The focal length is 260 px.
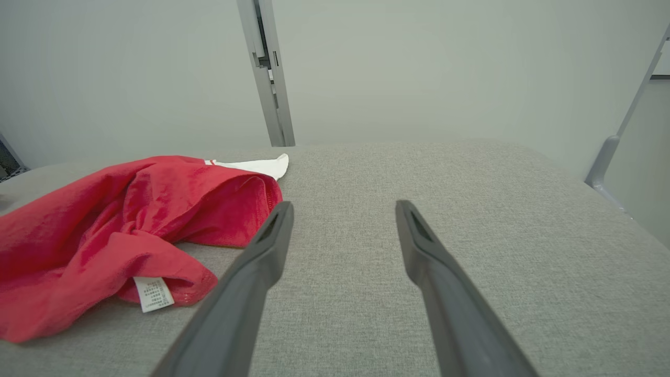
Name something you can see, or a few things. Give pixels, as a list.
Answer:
- garment [115, 230]

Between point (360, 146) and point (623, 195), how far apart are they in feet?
2.94

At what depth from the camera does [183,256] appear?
0.21 meters

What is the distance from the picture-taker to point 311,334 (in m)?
0.19

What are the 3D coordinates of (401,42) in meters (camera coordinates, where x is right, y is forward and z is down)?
(0.163, 0.625, -0.354)

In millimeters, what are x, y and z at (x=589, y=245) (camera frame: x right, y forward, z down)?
(248, 242, 57)

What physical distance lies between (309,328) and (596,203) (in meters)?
0.36

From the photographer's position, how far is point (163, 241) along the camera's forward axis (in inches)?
8.74

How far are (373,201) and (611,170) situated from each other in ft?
3.04

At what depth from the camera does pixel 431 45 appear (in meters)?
0.63

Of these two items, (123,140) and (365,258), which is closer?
(365,258)

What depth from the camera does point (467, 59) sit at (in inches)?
25.20

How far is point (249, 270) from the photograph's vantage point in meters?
0.07

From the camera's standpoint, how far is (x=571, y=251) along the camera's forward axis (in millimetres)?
237

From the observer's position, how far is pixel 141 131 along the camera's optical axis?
2.589 feet

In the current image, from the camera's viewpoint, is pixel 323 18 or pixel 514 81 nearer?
pixel 323 18

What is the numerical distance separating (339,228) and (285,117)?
21.76 inches

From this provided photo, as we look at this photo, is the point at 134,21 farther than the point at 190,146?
No
